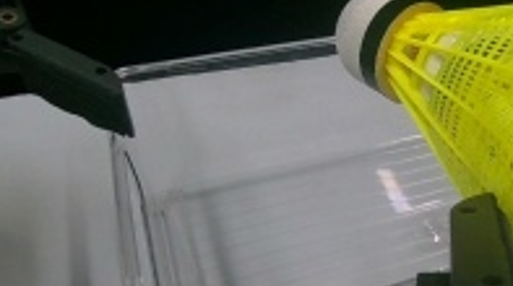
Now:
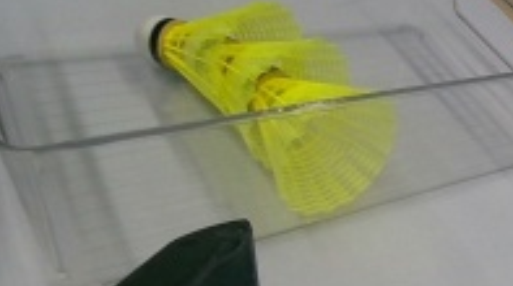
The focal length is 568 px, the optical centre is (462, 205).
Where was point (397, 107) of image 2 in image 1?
out of view
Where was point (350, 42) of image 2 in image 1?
hidden
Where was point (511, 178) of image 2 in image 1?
out of view
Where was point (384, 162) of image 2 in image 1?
out of view
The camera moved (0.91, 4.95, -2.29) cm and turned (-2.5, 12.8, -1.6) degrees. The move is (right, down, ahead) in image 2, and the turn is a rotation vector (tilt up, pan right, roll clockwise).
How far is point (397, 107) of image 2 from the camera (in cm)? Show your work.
Match in image 1: out of view, so can't triangulate
Depth ≈ 23.6 cm
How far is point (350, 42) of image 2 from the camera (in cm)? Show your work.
Match in image 1: hidden, so can't triangulate
Depth ≈ 38.4 cm
